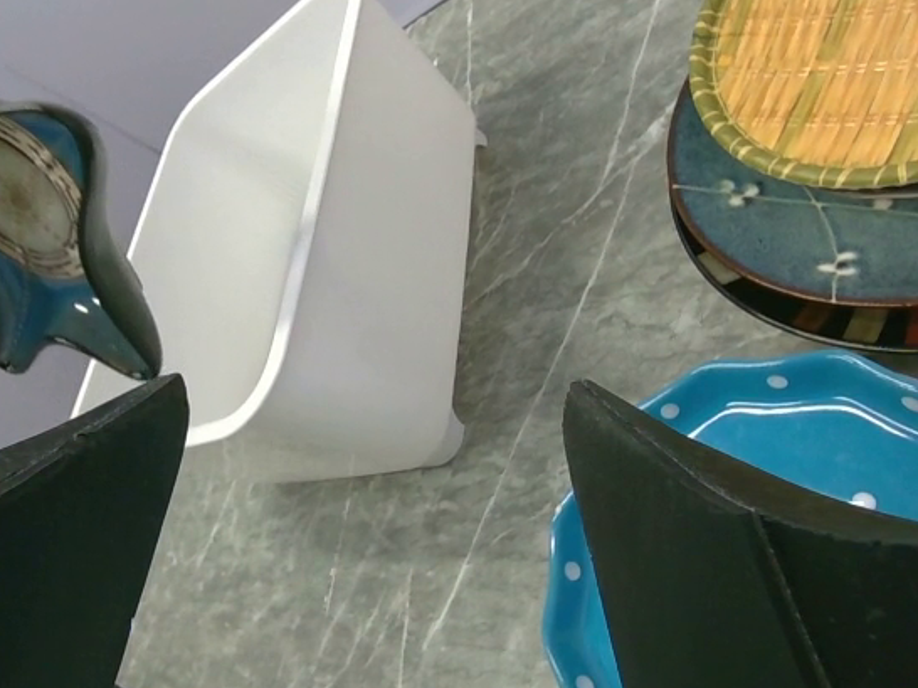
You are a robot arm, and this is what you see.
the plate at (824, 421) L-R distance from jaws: 18 centimeters to the right
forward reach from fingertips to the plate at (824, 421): 5 centimeters
